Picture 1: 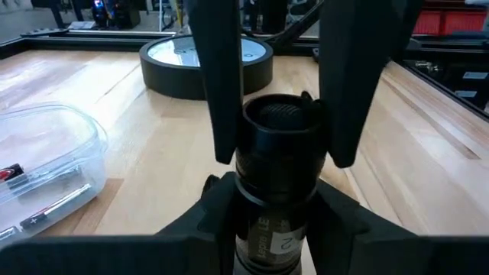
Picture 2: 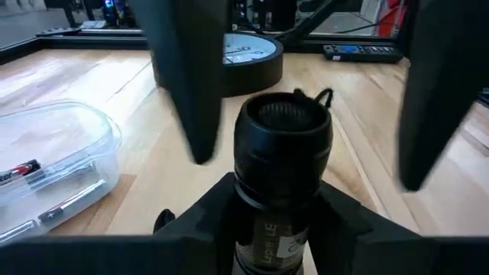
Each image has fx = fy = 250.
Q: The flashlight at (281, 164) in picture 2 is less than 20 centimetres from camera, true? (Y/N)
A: Y
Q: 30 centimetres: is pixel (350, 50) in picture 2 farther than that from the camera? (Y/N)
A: Y
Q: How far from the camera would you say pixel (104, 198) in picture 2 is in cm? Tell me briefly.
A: Looks like 18.0 centimetres.
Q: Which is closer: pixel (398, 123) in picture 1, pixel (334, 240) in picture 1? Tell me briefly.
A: Pixel (334, 240) in picture 1 is the nearer one.
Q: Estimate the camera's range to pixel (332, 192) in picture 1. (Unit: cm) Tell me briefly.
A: I'd estimate 8.3 centimetres.
